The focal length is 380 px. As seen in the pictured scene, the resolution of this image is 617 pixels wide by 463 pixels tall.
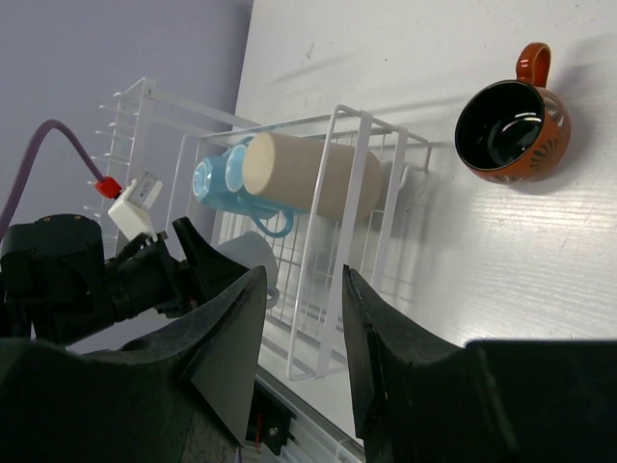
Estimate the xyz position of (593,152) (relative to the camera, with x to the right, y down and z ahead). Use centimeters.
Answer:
(21.9, -6.0, 29.5)

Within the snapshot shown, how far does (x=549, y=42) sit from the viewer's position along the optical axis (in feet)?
1.09

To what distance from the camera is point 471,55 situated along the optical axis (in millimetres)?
389

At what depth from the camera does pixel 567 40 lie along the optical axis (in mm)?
319

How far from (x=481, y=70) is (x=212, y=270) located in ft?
1.14

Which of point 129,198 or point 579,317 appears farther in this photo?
point 129,198

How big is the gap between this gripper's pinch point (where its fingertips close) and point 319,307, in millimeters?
389

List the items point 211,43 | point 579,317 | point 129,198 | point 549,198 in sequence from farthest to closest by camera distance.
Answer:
point 211,43 > point 129,198 > point 549,198 > point 579,317

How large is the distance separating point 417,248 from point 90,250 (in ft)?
1.05

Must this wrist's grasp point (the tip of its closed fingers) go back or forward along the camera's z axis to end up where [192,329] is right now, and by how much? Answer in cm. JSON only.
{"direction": "back", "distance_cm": 6.4}

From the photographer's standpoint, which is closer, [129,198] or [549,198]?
[549,198]

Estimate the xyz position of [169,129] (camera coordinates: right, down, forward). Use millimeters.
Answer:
(-305, -206, 782)

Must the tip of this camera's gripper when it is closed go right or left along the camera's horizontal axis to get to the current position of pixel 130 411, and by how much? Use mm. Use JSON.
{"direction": "left", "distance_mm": 20}

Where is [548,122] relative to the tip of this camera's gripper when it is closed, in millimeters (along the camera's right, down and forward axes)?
(174, -96, 123)

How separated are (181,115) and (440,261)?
0.64m

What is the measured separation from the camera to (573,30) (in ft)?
1.04

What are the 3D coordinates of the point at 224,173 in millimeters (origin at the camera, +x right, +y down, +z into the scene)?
(-120, -73, 494)

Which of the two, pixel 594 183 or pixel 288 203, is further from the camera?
pixel 288 203

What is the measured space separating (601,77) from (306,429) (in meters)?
0.51

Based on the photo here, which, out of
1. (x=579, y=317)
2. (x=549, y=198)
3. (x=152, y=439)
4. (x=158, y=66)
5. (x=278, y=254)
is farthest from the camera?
(x=158, y=66)

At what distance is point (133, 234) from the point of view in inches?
15.60

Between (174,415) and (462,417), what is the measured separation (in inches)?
1.79

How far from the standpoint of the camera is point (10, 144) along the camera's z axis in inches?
24.68

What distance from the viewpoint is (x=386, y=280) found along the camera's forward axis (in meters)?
0.44

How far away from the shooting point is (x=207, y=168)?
0.50m

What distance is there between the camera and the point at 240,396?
0.10 metres

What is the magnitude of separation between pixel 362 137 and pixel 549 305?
21.5 cm
